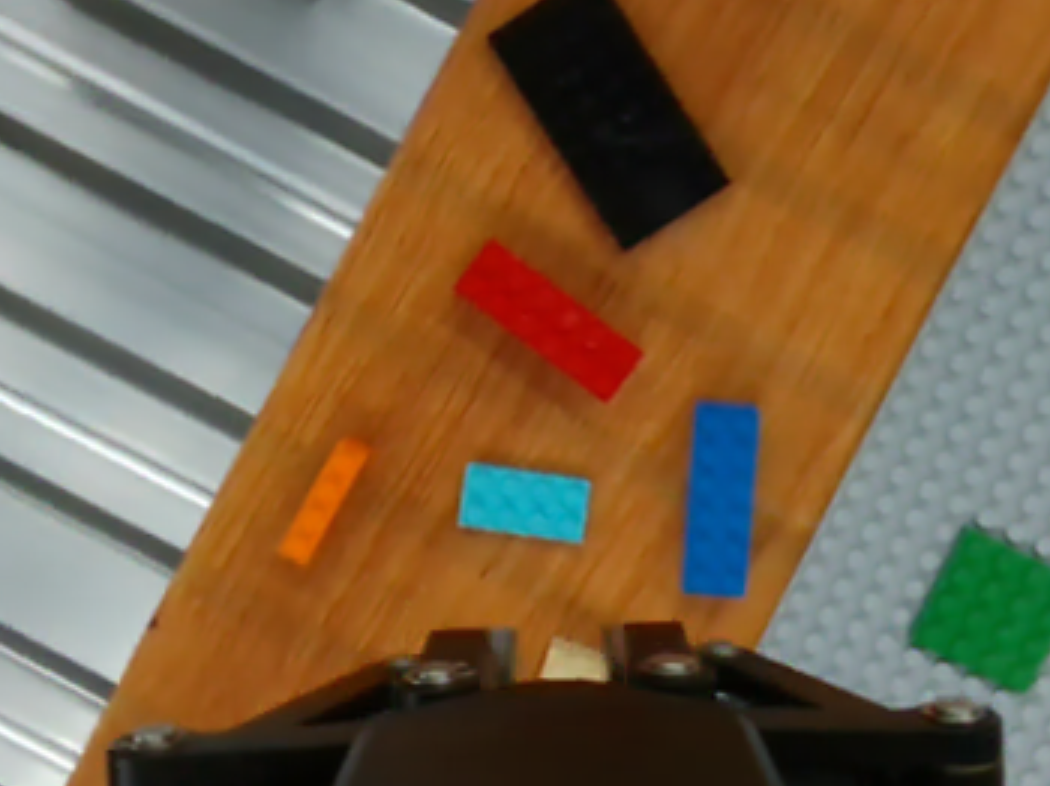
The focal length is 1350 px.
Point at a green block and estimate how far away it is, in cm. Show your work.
Pixel: (988, 625)
Edges: (967, 669), (1024, 554)
Span in pixels = sqrt((1024 - 967)^2 + (669 - 554)^2) = 128 px
Physical span: about 3.3 cm
Distance from the camera = focal length * physical span / span in pixels = 1350 * 3.3 / 128 = 34.8 cm
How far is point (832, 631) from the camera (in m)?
0.344
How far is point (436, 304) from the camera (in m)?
0.342
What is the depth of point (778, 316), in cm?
33.9
